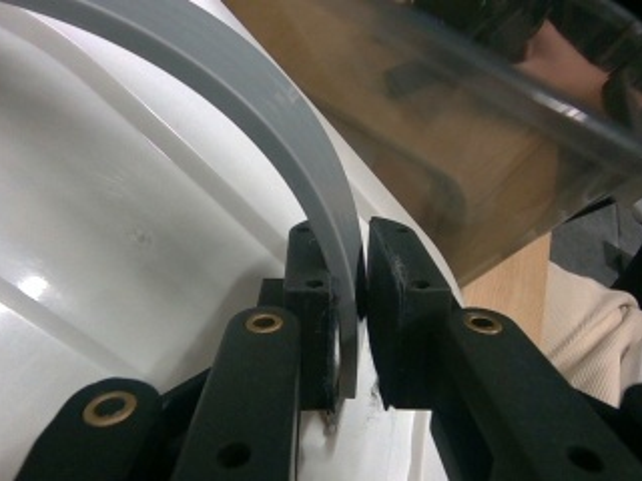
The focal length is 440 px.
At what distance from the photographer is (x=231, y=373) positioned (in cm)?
6.0

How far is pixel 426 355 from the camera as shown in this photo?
79 mm

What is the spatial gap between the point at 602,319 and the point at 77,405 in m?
0.41

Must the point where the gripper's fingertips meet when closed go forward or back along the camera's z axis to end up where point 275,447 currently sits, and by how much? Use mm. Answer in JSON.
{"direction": "back", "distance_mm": 65}

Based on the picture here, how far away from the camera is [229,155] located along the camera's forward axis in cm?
16.2

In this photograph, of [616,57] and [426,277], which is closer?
[426,277]

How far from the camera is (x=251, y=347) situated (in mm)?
66

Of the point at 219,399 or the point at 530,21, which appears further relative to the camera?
the point at 530,21

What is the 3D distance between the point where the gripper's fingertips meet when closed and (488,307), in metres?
0.17

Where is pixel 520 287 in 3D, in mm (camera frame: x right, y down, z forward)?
(122, 29, 270)

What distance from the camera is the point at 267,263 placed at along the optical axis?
0.14 m

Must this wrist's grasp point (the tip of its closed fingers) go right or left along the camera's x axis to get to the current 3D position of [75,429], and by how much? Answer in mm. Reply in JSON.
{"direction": "left", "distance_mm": 36}

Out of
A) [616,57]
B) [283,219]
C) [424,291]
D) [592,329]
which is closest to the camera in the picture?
[424,291]

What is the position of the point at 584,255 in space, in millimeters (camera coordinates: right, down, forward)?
(792, 45, 1325)

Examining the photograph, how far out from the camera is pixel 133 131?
0.496ft

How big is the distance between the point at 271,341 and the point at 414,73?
0.466 feet

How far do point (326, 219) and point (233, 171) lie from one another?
8.8cm

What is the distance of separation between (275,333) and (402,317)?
0.077 ft

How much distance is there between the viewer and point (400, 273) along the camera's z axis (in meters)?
0.08

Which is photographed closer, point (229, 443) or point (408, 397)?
point (229, 443)

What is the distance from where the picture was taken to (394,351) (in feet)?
0.26

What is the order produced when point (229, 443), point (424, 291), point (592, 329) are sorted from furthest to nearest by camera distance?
point (592, 329)
point (424, 291)
point (229, 443)

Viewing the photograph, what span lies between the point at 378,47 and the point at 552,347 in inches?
11.10

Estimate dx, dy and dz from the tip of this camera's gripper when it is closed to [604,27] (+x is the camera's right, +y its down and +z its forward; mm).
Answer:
(151, -126, 130)

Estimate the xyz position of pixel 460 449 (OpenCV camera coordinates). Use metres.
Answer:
(0.021, 0.032, 0.066)

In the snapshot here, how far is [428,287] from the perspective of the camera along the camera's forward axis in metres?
0.08

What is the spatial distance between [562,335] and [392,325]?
1.080ft
